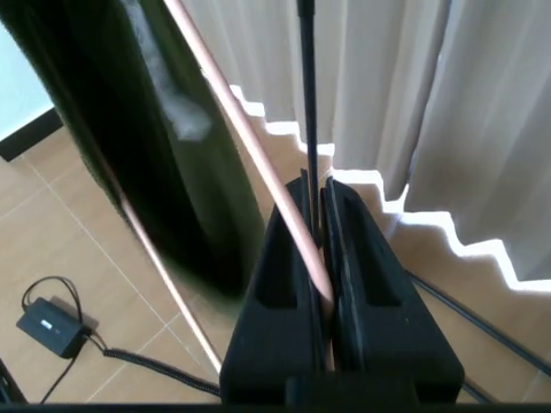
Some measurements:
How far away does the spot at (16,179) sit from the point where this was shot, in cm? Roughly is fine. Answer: 157 cm.
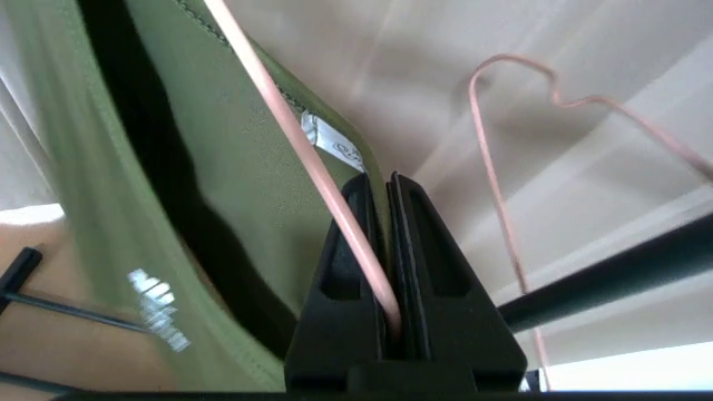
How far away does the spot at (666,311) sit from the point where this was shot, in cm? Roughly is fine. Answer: 73 cm.
